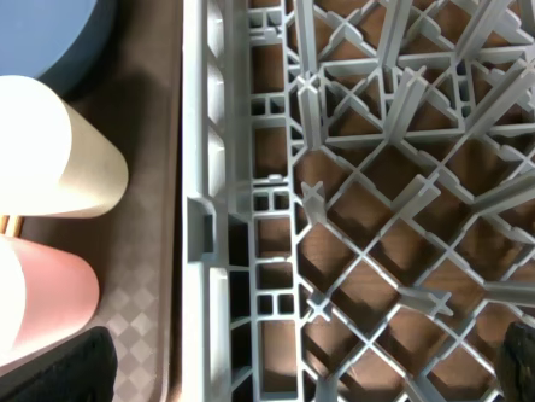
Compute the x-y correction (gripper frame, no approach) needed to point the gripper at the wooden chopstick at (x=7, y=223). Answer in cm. 21.2 left; 5.1 down
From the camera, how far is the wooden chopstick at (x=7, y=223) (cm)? 28.0
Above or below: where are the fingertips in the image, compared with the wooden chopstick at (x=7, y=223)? below
